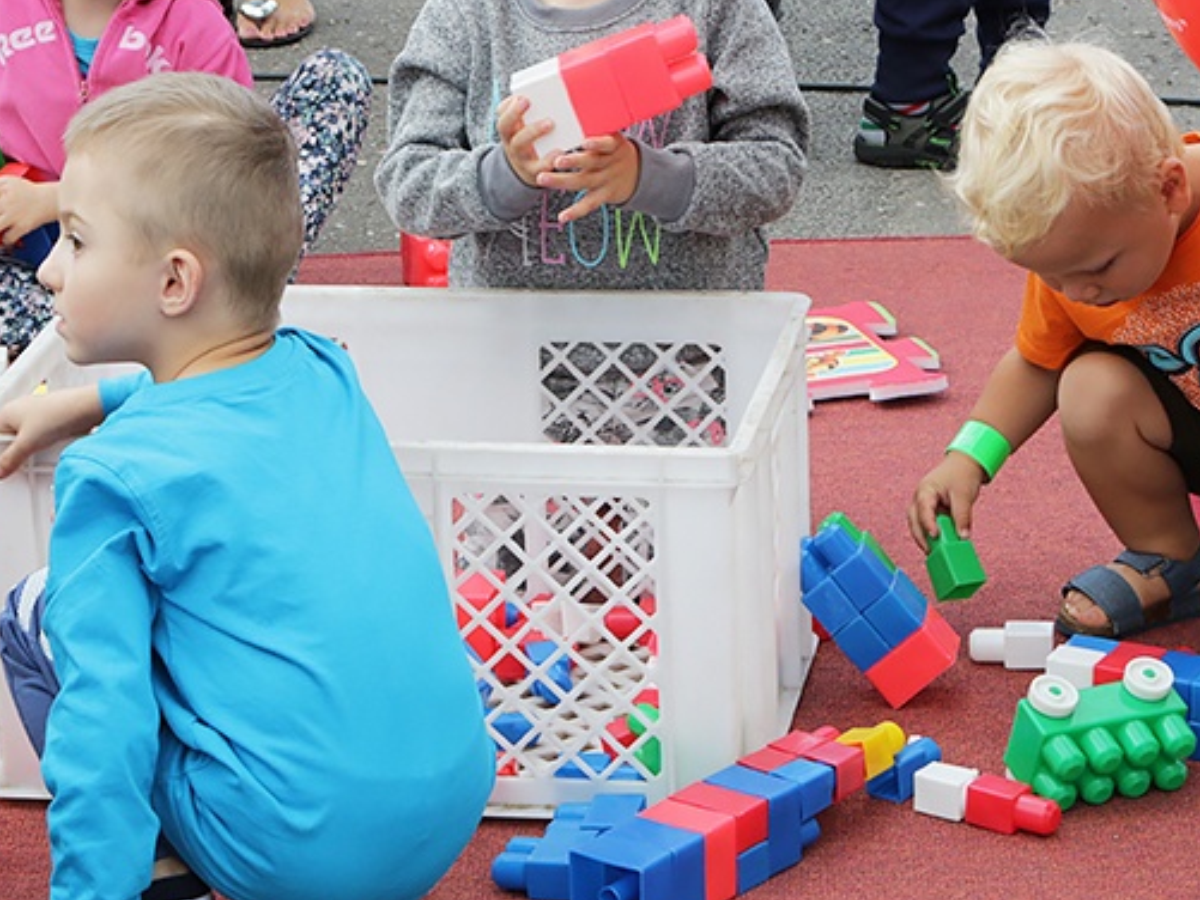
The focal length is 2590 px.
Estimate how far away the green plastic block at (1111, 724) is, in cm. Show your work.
Opposite edges: (1008, 741), (1196, 741)
Physical size ≈ 19.6 cm
Size in the image = 1196 - 1008 = 188 px
Distance from the camera = focal length * physical size / size in the image = 2590 * 19.6 / 188 = 270.0 cm
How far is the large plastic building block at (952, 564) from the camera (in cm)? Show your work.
Opposite edges: (938, 515), (965, 600)
Physical size ≈ 10.4 cm
Size in the image = sqrt((965 - 938)^2 + (600 - 515)^2) = 89 px
Distance from the camera = focal length * physical size / size in the image = 2590 * 10.4 / 89 = 302.7 cm
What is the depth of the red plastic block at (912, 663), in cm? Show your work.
Opposite edges: (876, 689), (951, 626)
Physical size ≈ 11.1 cm
Size in the image = sqrt((951 - 876)^2 + (689 - 626)^2) = 98 px
Distance from the camera = focal length * physical size / size in the image = 2590 * 11.1 / 98 = 293.4 cm
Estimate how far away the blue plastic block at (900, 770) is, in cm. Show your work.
Opposite edges: (874, 798), (935, 741)
Physical size ≈ 8.9 cm
Size in the image = sqrt((935 - 874)^2 + (798 - 741)^2) = 83 px
Distance from the camera = focal length * physical size / size in the image = 2590 * 8.9 / 83 = 277.7 cm
